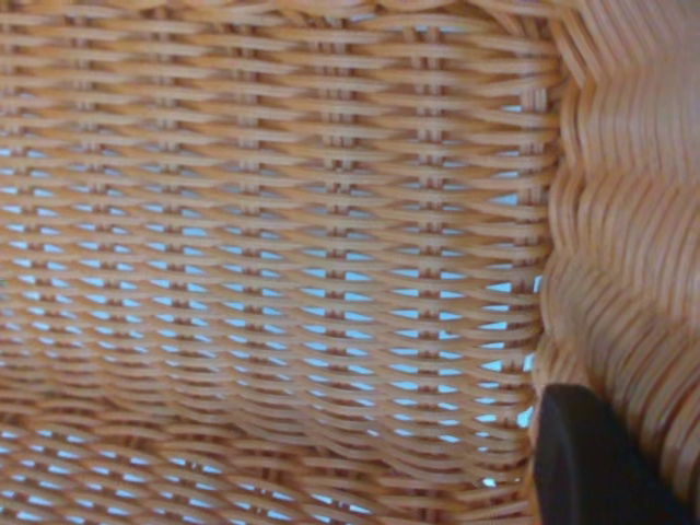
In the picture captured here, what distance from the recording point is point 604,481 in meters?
0.091

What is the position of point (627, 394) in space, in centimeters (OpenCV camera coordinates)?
(4.8, 2.2, 11.5)

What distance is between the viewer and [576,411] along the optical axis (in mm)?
111

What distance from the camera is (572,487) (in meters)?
0.092

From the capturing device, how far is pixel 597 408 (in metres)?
0.112

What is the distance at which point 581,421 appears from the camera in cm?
10.8

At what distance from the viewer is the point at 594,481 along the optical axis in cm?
9.1

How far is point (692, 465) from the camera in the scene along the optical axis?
0.309ft

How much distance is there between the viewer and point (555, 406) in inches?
4.55

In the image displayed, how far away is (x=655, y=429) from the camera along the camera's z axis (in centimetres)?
10.5
